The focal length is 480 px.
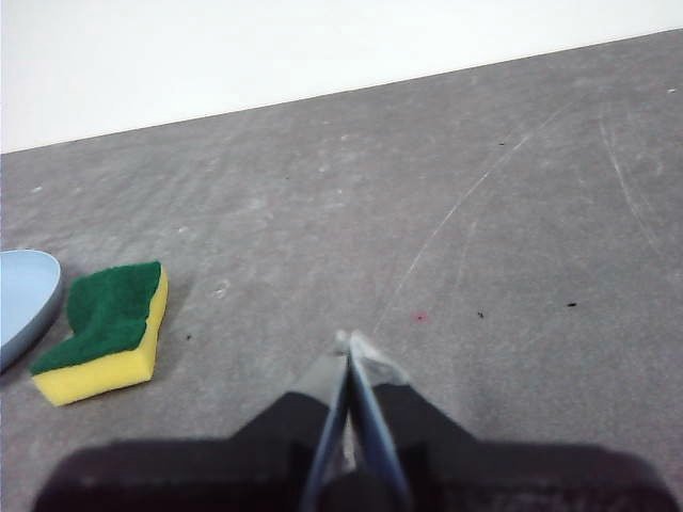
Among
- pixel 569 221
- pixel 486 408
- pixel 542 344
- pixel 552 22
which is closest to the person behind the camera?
pixel 486 408

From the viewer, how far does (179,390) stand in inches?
11.62

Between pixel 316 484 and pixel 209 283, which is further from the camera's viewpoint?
pixel 209 283

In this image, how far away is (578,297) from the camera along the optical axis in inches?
11.52

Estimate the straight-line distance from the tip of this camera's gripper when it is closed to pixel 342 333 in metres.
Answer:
0.173

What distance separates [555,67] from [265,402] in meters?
0.589

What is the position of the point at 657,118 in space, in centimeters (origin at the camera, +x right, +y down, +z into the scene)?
(29.4, -13.0, 46.1)

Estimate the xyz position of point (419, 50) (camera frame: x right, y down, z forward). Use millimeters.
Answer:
(104, -303, 717)

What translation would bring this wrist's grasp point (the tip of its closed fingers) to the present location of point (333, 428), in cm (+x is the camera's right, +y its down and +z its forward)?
(-0.3, 0.9, -3.6)

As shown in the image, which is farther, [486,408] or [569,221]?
[569,221]

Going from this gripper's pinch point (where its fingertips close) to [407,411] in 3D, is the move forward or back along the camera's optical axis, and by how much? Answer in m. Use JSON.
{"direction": "back", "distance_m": 0.045}

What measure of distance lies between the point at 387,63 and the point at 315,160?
0.275m

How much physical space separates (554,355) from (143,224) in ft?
1.350

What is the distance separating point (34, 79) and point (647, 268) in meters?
0.886

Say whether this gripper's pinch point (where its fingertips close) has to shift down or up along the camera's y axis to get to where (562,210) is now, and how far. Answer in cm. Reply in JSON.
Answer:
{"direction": "up", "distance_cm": 6.0}

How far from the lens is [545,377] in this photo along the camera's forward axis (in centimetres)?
25.1

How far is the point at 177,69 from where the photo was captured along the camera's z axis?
0.754 m

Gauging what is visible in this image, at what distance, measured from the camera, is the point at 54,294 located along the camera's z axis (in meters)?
0.376

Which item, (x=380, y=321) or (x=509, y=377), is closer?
(x=509, y=377)

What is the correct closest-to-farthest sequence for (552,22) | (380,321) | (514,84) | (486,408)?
(486,408) → (380,321) → (514,84) → (552,22)

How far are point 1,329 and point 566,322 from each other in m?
0.410

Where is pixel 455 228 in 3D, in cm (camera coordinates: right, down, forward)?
(8.3, -2.0, 37.9)

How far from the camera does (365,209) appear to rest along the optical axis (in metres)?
0.433

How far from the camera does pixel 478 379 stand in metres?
0.258

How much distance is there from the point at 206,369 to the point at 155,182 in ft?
1.168

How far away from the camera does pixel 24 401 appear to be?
1.031ft

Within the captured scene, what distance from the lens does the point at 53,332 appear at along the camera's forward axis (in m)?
0.371
